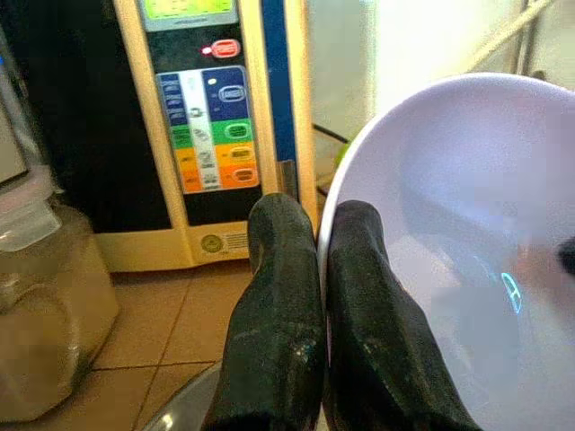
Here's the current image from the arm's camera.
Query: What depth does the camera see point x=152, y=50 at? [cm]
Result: It's 26.8 cm away.
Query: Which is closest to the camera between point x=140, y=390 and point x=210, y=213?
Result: Point x=140, y=390 is in front.
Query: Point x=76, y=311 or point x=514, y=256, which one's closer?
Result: Point x=514, y=256, by the look of it.
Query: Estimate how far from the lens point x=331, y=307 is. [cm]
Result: Close to 7.0 cm.
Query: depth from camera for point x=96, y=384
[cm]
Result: Estimated at 25.9 cm.
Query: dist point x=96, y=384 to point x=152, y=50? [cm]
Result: My estimate is 24.8 cm.
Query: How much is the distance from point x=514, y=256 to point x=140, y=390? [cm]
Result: Just about 24.9 cm.
